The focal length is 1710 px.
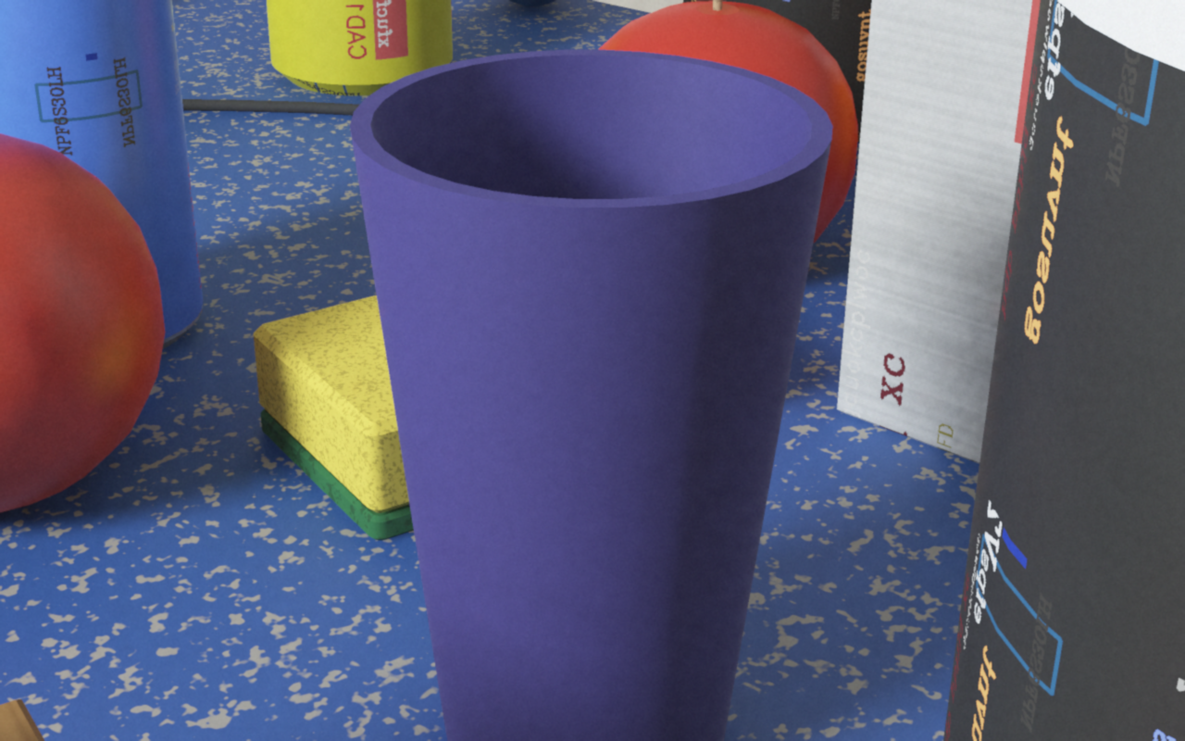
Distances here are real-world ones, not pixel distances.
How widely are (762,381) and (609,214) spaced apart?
0.138 feet

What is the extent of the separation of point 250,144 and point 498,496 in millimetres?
346

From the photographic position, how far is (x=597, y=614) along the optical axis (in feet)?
0.843

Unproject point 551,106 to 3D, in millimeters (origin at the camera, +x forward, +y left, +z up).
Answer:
(282, 7, 44)

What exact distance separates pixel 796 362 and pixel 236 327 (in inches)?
5.69

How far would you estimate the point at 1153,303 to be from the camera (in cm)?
13.5

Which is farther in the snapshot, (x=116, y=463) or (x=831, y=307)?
(x=831, y=307)

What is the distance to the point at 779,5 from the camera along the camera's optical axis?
0.546 metres

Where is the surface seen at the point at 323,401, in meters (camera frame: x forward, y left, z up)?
(0.355, 0.056, -0.006)

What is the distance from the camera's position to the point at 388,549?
13.79 inches

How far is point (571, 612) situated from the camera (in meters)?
0.257

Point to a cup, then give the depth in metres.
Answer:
(589, 371), 0.234 metres

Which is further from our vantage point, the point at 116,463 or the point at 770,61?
the point at 770,61

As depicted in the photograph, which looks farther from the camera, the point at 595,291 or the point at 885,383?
the point at 885,383

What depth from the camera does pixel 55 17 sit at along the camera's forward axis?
1.241 ft

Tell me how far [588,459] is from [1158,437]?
11.4cm

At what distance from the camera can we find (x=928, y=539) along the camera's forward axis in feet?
1.167

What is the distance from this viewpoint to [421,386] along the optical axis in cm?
24.8
